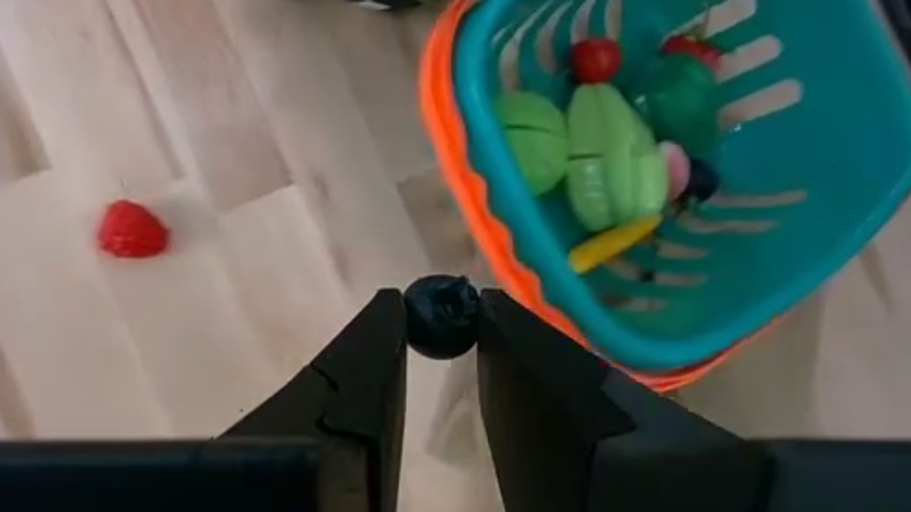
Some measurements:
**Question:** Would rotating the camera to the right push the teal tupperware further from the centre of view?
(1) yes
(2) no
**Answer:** 2

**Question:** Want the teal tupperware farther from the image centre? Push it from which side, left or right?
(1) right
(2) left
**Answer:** 2

